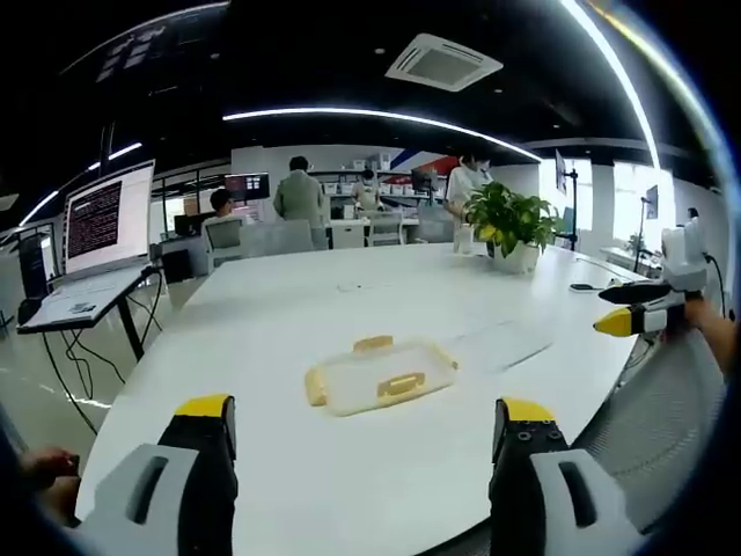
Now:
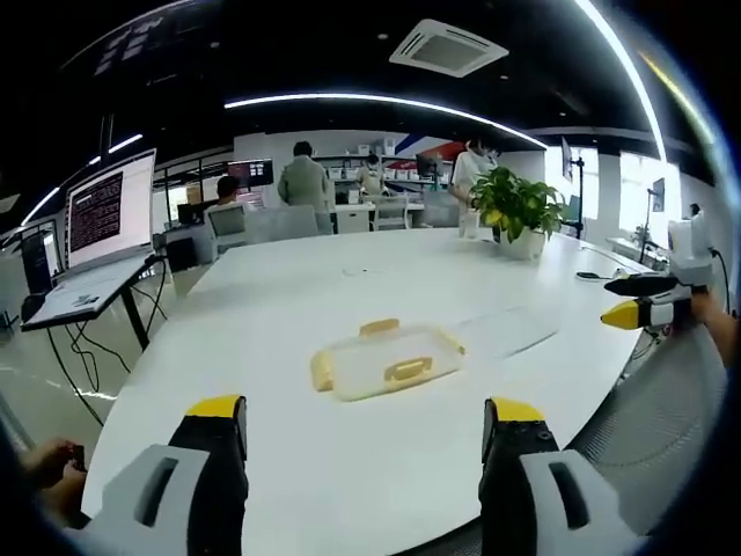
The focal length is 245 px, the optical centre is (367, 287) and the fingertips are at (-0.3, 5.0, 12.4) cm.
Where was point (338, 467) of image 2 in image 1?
[331, 480]
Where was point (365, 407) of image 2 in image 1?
[359, 421]
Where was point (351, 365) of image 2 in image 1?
[345, 381]
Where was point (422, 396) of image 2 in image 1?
[415, 410]
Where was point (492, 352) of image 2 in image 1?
[485, 366]
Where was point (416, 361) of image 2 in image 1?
[409, 377]
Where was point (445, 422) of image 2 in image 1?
[438, 435]
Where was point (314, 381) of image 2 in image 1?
[308, 396]
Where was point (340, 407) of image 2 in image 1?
[334, 421]
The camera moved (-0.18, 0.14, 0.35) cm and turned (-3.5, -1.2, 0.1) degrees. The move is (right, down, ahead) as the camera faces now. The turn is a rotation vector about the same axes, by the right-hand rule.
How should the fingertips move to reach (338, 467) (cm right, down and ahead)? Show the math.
Match in image 1: (331, 480)
Lens distortion: too large to triangulate
Depth by eye ≈ 17.1 cm
Right of the camera ≈ -2.5 cm
Down from the camera ≈ 15.8 cm
From the fingertips = (right, down, depth) − fingertips = (-2.5, 15.8, 17.1) − (-0.3, 5.0, 12.4) = (-2.2, 10.8, 4.7) cm
Between the fingers? no
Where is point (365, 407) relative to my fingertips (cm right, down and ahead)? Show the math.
Match in image 1: (359, 421)
Lens distortion: too large to triangulate
Depth by eye ≈ 24.0 cm
Right of the camera ≈ -0.2 cm
Down from the camera ≈ 12.8 cm
From the fingertips = (right, down, depth) − fingertips = (-0.2, 12.8, 24.0) − (-0.3, 5.0, 12.4) = (0.1, 7.8, 11.6) cm
Between the fingers? no
